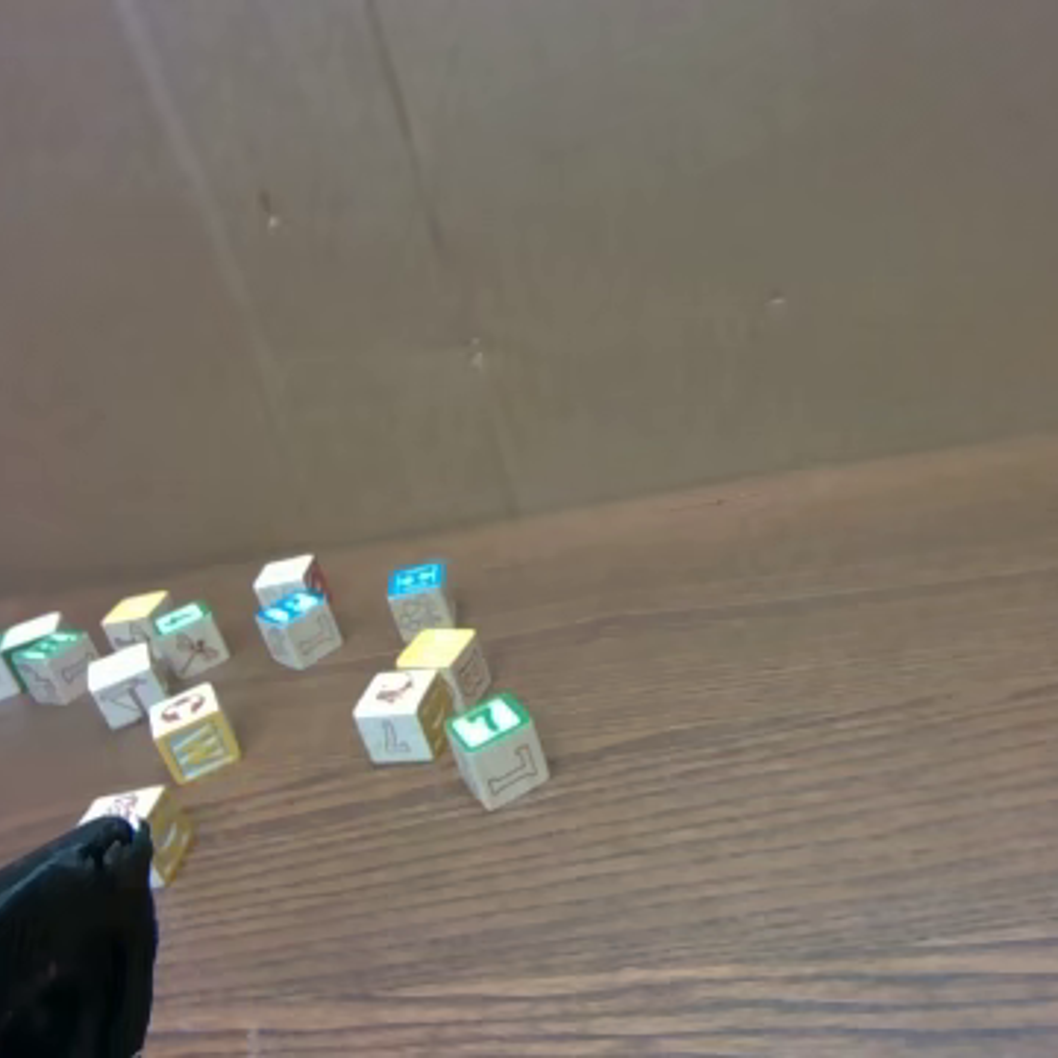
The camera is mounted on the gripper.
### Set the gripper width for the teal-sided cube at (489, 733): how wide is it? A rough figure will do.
33 mm, roughly.

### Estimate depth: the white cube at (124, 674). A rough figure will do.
Estimated at 497 mm.

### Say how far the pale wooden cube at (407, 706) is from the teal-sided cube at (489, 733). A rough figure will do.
Straight line: 53 mm.

